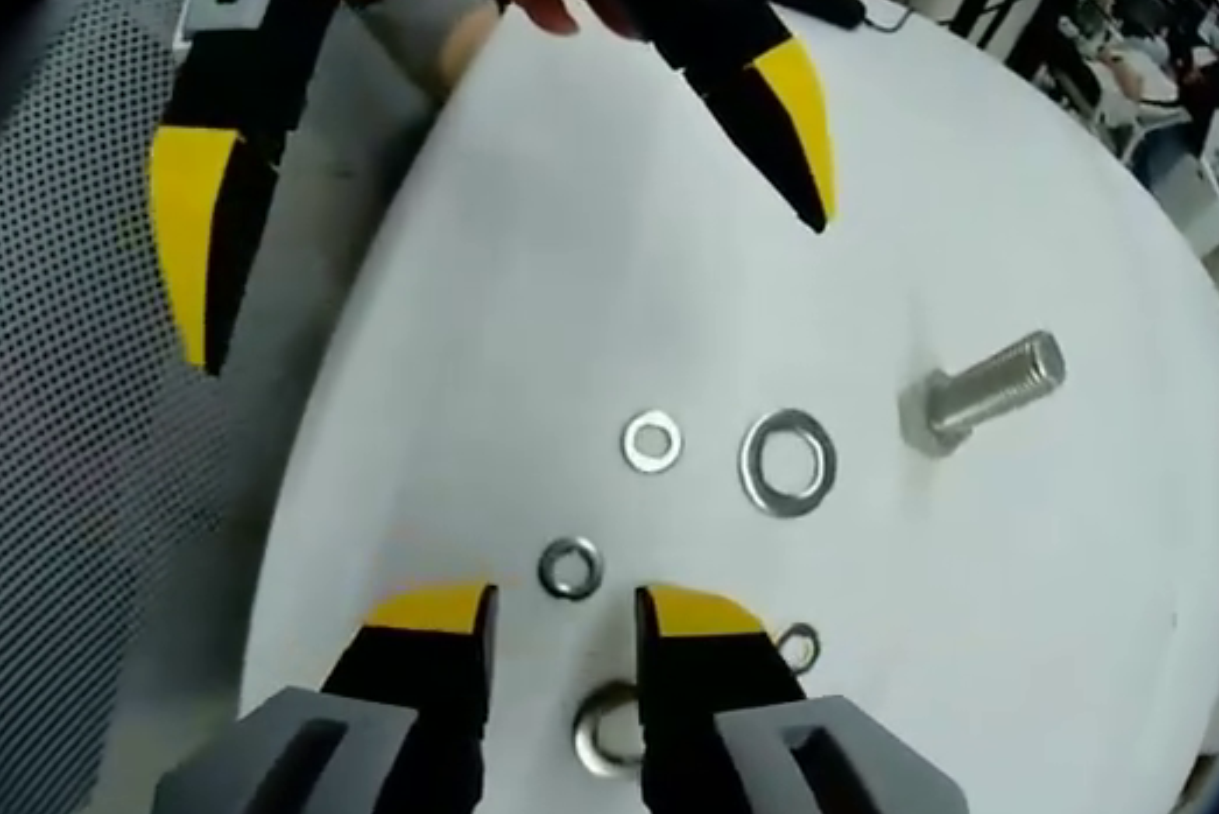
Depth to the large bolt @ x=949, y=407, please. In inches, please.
4.9 inches, roughly.
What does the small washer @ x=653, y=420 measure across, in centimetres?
Just about 1.8 centimetres.
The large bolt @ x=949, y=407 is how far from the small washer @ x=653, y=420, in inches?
~4.1 inches
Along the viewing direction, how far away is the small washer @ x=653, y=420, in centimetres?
Depth: 15.0 centimetres.
